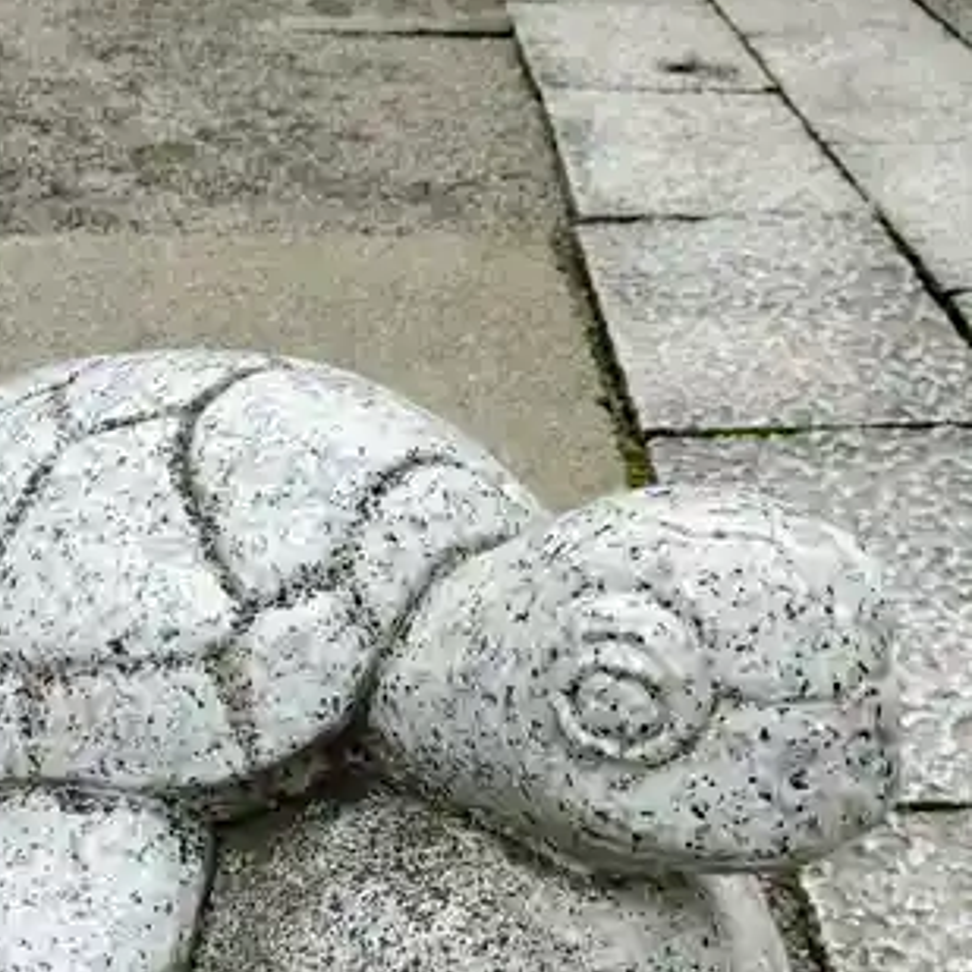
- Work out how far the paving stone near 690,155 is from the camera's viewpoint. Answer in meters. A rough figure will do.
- 3.7 meters.
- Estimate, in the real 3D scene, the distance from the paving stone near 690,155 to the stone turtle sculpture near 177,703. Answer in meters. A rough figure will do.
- 2.6 meters.
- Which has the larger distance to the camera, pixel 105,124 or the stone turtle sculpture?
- Pixel 105,124.
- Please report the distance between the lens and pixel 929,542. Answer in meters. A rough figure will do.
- 2.5 meters.
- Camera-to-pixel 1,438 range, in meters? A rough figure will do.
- 1.3 meters.
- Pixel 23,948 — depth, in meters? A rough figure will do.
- 1.2 meters.
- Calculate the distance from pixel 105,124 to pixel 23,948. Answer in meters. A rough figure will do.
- 2.9 meters.
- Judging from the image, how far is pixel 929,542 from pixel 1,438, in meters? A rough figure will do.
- 1.4 meters.
